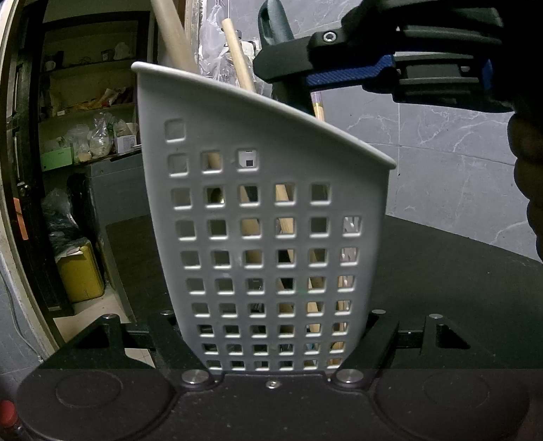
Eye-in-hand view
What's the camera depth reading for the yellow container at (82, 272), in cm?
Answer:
128.3 cm
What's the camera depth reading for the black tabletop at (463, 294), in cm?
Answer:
22.9 cm
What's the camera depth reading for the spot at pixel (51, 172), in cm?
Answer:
135.4 cm
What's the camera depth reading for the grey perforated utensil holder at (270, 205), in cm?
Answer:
7.2 cm
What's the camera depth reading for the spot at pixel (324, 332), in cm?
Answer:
8.6 cm
